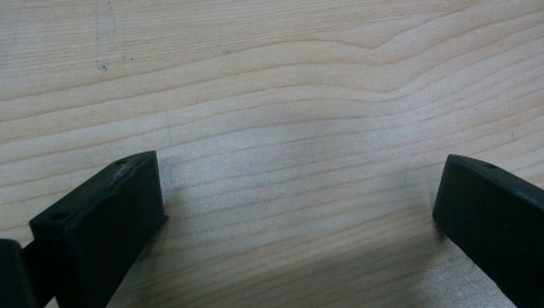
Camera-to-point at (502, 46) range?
about 5.0 in
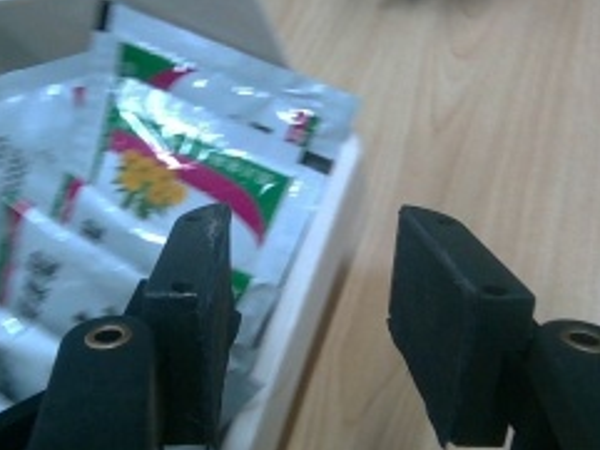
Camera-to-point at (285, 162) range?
about 6.5 in
